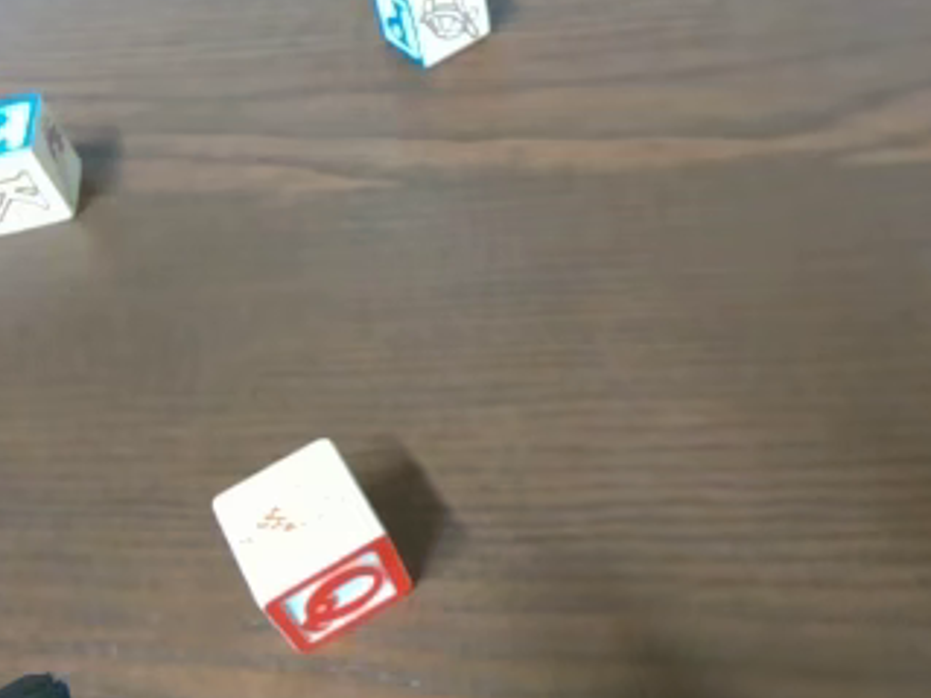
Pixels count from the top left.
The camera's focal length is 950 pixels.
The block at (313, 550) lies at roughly 0.199 m from the camera.
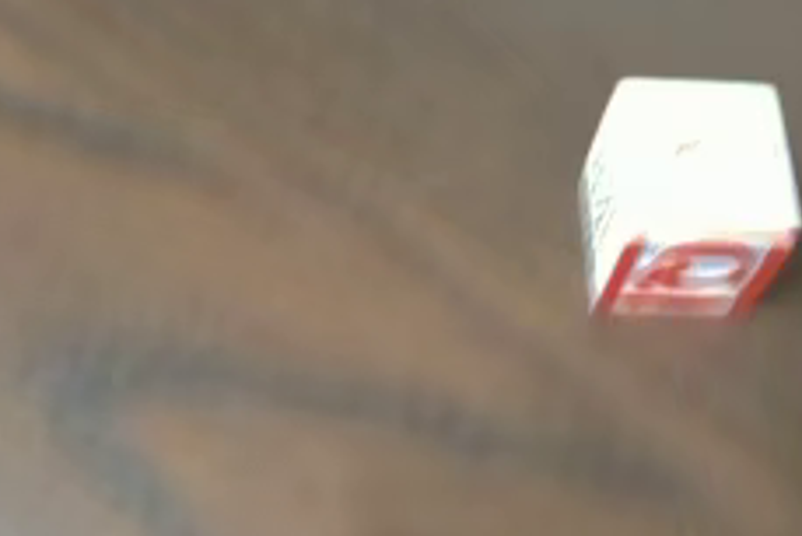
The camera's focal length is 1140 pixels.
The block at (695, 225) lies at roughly 0.190 m from the camera.
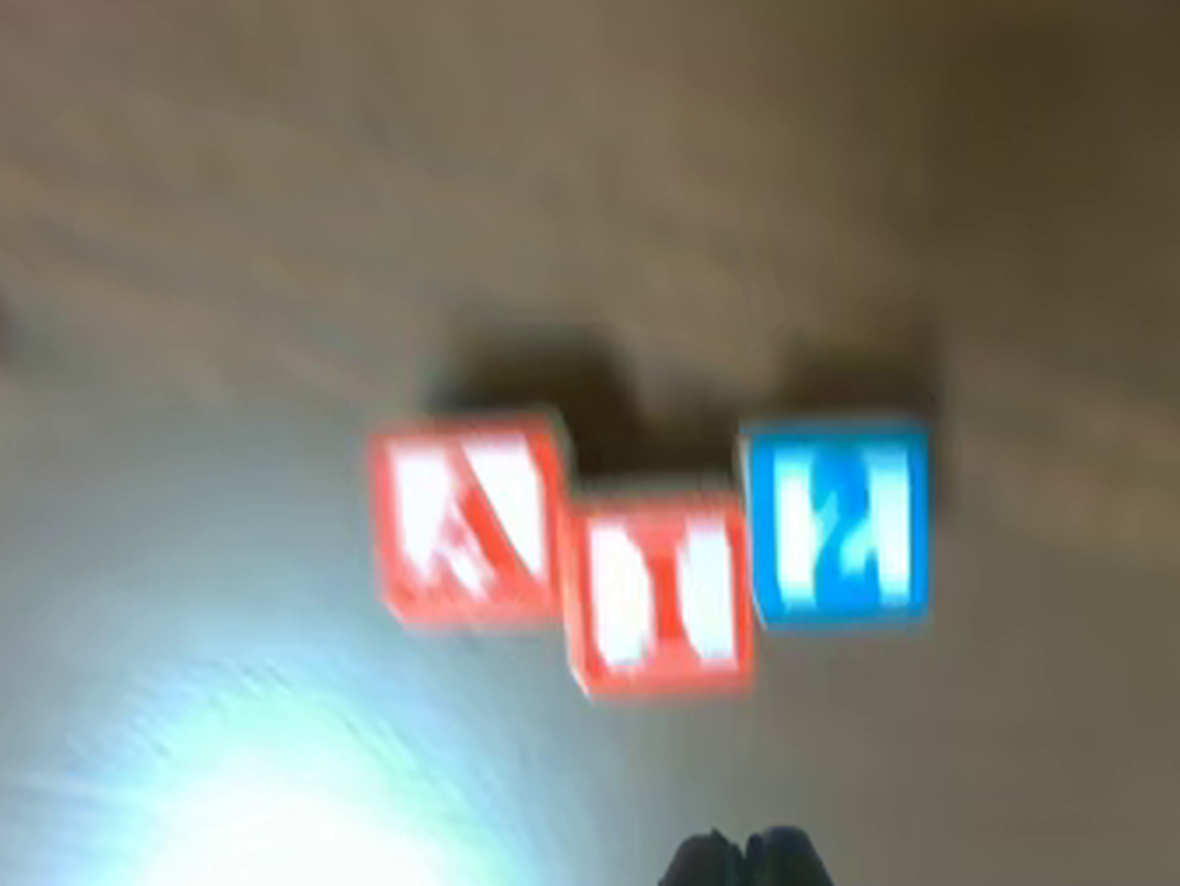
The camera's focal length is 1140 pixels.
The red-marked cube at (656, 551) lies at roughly 0.187 m from the camera.
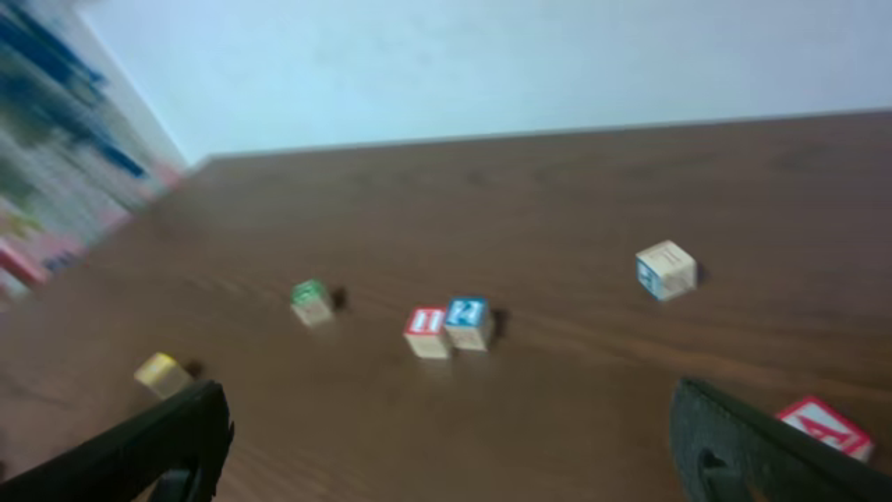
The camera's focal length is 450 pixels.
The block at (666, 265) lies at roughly 0.333 m from the camera.
